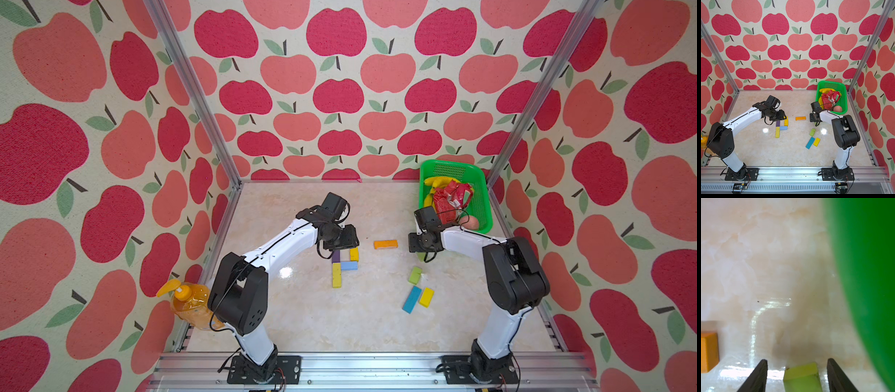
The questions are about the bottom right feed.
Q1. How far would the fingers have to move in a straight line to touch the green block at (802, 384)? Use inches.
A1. 0.5in

